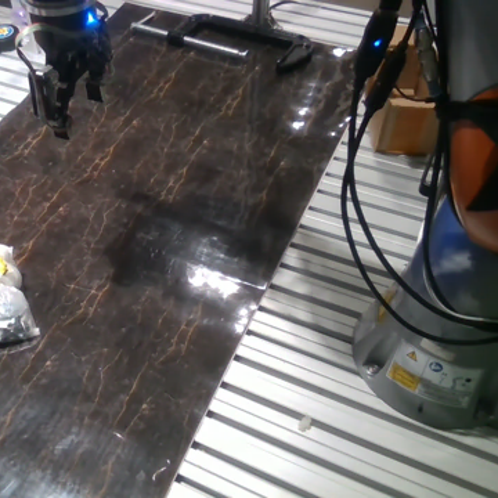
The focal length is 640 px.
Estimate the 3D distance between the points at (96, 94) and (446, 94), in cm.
47.8
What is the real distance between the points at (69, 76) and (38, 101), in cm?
4.8
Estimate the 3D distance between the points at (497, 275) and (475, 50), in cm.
18.3
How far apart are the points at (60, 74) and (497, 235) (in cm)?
49.3
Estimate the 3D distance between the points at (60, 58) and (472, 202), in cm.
46.7
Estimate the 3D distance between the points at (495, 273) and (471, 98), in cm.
14.5
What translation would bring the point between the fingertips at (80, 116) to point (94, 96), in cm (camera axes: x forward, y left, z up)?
2.2, -1.6, 3.2
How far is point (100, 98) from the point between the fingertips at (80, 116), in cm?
4.2
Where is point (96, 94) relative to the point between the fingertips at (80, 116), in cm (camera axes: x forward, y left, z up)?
1.9, -1.8, 3.4
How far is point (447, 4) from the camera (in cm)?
47.7
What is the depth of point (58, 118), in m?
0.776
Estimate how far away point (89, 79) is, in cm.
84.0
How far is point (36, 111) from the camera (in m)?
0.754
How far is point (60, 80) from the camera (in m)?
0.763
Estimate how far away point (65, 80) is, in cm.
75.9
